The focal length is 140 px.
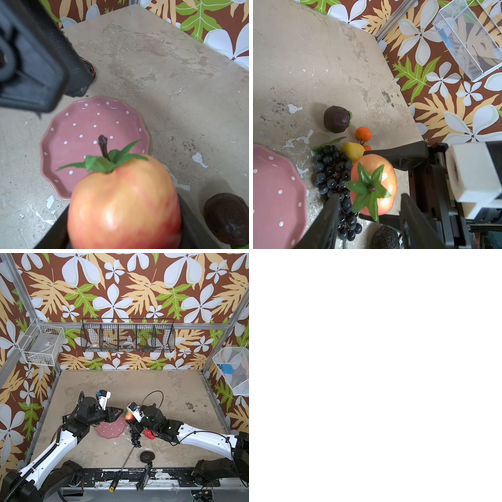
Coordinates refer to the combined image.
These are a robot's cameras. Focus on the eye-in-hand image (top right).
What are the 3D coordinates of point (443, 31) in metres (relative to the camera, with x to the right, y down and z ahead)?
(0.248, -0.329, 0.541)

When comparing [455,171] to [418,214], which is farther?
[455,171]

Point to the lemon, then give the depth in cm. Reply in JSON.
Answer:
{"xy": [353, 150], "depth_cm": 30.6}

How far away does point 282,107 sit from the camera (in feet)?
0.905

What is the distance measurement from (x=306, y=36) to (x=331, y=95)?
0.184 meters

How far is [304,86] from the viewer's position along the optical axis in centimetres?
32.8

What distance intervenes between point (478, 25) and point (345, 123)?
0.640 m

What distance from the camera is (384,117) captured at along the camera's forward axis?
53.2 centimetres

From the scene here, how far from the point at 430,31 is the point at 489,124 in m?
0.461

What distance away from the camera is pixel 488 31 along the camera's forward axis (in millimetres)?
553

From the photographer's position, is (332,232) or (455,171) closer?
(332,232)

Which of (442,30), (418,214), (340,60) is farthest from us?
(442,30)

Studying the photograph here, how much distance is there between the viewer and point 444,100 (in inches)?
27.06

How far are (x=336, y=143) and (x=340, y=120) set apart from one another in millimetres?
63

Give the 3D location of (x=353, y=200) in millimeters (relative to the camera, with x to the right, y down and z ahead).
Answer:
(-24, 72, 140)

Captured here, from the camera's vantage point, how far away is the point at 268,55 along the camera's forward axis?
292 mm

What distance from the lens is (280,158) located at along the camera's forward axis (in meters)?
0.222

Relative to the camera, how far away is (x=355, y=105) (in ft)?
1.431
